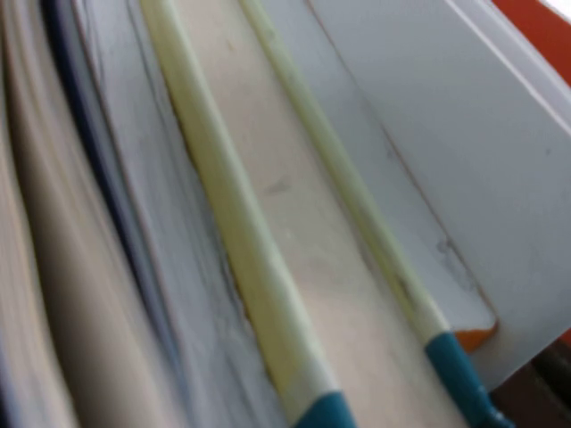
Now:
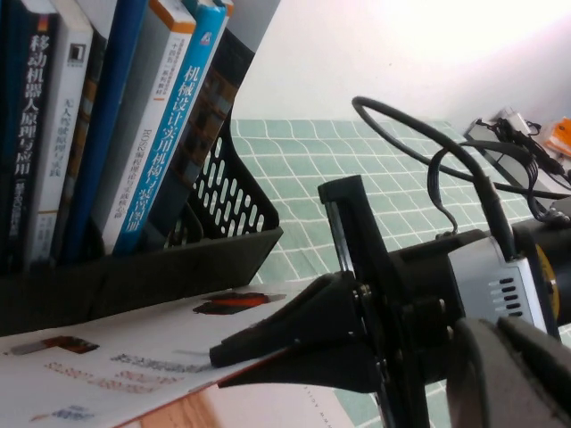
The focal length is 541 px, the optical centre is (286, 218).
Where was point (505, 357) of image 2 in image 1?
on the gripper
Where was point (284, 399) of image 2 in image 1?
out of view
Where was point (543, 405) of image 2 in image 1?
on the gripper
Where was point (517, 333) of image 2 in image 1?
on the gripper
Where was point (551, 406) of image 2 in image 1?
on the gripper
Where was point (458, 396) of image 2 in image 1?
on the gripper
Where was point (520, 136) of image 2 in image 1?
out of view
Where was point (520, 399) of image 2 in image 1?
on the gripper
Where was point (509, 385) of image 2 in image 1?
on the gripper
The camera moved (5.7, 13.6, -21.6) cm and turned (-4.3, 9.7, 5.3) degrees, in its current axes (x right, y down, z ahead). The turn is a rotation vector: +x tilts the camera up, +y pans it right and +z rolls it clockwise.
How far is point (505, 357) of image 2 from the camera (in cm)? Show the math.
In image 1: it moves with the camera, so can't triangulate
Depth ≈ 9.4 cm
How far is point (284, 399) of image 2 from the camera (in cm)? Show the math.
In image 1: out of view, so can't triangulate
Depth ≈ 44.7 cm
